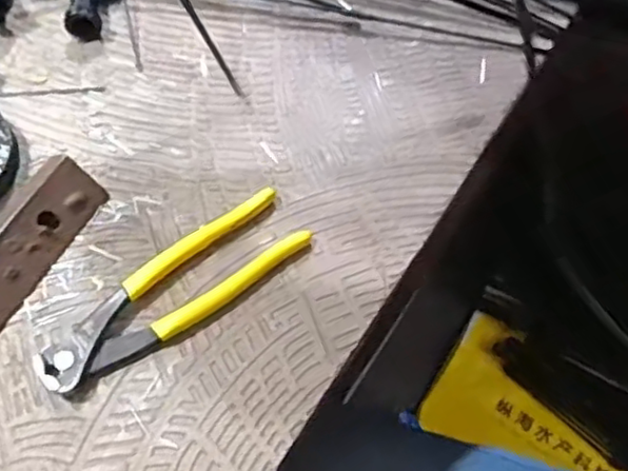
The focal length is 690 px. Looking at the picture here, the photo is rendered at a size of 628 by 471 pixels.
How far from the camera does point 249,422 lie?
37.6cm

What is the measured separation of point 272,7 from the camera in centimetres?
50.3

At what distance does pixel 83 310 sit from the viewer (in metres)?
0.403

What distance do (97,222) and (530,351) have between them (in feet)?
3.193

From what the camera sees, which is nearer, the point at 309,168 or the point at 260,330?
the point at 260,330

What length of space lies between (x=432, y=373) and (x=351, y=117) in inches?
32.34

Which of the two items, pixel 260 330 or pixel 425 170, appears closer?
pixel 260 330

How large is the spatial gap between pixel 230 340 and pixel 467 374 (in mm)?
899

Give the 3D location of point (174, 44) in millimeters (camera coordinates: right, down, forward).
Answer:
(-98, -134, 489)

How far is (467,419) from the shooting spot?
1185 millimetres

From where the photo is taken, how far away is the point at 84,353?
377mm

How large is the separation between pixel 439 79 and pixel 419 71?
0.015 meters

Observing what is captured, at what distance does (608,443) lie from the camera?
3.839 ft

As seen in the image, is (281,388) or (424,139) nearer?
(281,388)

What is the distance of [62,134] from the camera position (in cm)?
45.4

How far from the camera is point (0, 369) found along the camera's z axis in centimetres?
38.7

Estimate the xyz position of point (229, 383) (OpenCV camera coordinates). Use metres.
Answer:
(-0.048, 0.083, 0.385)

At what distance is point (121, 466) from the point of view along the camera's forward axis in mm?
366

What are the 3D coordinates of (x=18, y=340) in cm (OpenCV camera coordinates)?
(-17.0, 6.1, 39.4)

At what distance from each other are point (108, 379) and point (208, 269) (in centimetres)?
8.6

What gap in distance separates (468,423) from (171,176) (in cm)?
90.1
